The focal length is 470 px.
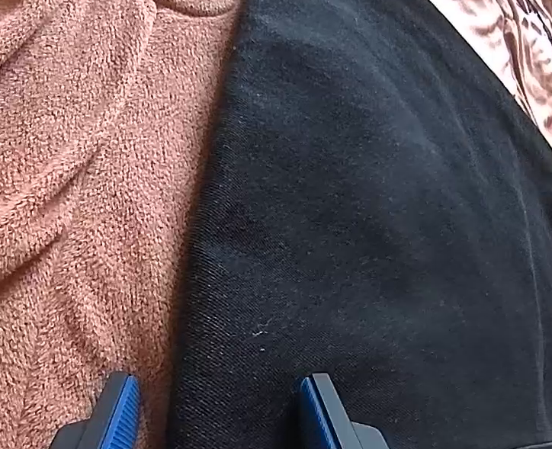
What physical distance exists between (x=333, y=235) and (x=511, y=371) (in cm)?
12.4

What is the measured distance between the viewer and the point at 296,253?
141 millimetres

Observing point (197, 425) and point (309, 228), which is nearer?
point (197, 425)

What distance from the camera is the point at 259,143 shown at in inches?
5.85

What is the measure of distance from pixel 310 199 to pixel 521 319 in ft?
0.50

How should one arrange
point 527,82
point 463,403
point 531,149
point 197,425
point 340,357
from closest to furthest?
point 197,425
point 340,357
point 463,403
point 531,149
point 527,82

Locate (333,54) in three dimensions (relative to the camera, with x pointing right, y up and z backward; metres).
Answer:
(0.026, 0.072, -0.189)

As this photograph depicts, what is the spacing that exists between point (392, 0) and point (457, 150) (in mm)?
93

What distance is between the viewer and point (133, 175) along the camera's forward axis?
132 millimetres

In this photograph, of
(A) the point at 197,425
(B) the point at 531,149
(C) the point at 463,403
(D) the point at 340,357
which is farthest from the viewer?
(B) the point at 531,149

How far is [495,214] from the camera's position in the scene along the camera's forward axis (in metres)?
0.24

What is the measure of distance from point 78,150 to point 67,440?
0.242 feet

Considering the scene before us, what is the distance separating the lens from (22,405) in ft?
0.29

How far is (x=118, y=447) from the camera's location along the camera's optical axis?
88 millimetres

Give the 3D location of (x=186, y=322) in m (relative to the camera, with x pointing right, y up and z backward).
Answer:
(-0.023, -0.025, -0.116)

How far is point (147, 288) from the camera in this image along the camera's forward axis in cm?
12.2

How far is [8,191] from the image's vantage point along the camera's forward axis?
0.340 ft

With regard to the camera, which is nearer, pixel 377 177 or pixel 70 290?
pixel 70 290

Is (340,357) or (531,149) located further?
(531,149)

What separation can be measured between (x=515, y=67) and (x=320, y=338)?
532mm

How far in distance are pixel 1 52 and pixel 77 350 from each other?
82 mm

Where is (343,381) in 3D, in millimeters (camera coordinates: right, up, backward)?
(20, -44, -129)

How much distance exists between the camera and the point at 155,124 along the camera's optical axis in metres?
0.14
